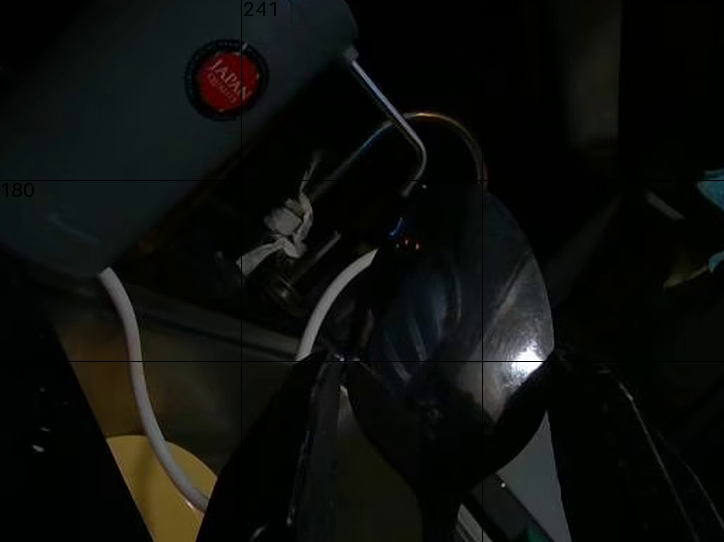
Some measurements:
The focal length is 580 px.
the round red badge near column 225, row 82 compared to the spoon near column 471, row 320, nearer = spoon
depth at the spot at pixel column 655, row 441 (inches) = 3
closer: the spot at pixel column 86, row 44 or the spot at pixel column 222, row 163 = spot at pixel column 86, row 44
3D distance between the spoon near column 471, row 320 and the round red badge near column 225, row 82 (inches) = 10
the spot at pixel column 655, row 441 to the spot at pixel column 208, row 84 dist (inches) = 12
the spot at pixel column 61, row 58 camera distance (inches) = 12
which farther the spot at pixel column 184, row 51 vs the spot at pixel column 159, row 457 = spot at pixel column 159, row 457
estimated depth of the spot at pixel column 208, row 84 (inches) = 12
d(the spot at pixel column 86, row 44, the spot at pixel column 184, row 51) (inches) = 2
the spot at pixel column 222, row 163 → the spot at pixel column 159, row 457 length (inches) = 9
